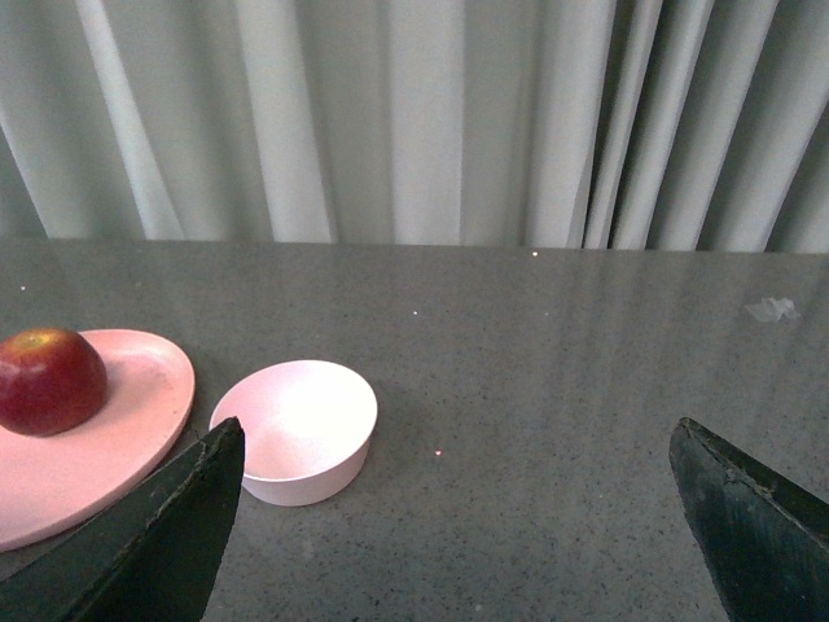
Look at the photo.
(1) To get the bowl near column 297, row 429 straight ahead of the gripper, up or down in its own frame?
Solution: down
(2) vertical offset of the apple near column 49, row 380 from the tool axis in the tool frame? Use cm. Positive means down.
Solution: 17.2
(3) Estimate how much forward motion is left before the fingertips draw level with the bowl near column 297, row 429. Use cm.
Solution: 24.3
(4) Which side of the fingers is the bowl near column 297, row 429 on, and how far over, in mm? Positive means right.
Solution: -105
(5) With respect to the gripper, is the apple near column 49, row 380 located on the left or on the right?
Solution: left
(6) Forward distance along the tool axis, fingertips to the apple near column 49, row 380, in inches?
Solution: 9.5
